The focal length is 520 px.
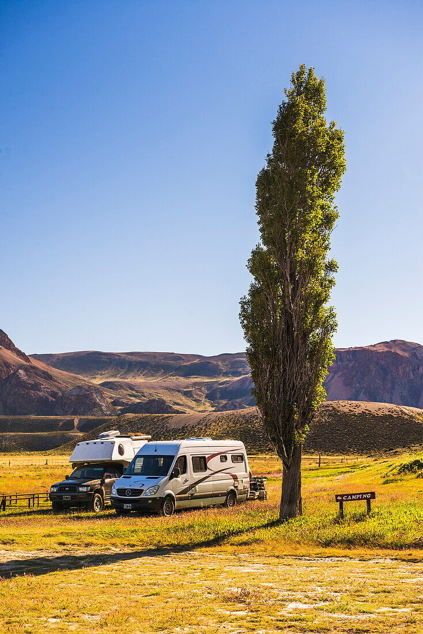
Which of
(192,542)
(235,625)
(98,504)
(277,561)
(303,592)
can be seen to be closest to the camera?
(235,625)

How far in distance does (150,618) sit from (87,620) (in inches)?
30.6

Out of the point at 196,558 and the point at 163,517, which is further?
the point at 163,517

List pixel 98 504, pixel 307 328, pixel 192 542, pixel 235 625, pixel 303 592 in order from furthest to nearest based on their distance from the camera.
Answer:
pixel 98 504 > pixel 307 328 > pixel 192 542 > pixel 303 592 > pixel 235 625

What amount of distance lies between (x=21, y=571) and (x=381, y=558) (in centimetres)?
703

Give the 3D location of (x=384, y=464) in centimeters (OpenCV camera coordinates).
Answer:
(1339, 1139, 4022)

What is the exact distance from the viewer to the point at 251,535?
45.0 feet

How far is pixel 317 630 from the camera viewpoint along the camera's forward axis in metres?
5.91

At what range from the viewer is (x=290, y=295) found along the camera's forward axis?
55.2 feet

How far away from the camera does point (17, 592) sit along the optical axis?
7.86m

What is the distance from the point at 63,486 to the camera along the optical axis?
20766 mm

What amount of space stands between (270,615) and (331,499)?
14.8m

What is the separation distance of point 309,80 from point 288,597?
53.4 feet

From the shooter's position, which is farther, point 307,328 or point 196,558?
point 307,328

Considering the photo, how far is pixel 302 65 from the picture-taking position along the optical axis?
18.0m

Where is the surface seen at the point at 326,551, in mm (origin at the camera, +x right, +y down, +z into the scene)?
(2556, 5208, 11562)

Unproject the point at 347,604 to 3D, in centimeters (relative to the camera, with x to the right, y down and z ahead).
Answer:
(177, 373, 676)

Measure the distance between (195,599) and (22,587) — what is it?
9.58 ft

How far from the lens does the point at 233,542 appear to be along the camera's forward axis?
13.2m

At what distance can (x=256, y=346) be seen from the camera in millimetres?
16625

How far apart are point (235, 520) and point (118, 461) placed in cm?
808

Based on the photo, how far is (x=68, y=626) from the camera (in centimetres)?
627

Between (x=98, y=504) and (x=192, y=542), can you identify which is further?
(x=98, y=504)
